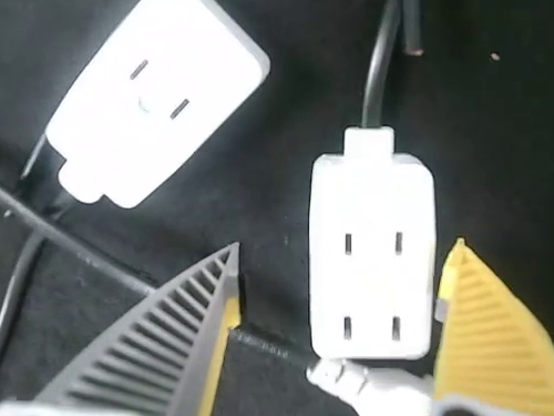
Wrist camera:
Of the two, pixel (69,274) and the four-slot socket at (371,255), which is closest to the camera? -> the four-slot socket at (371,255)
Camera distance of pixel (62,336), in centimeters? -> 15.2 cm
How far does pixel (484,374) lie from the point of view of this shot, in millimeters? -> 87 mm
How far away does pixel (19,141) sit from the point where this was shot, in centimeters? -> 13.4 cm
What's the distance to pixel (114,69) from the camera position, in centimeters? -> 10.8 cm
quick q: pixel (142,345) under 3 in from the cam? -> no
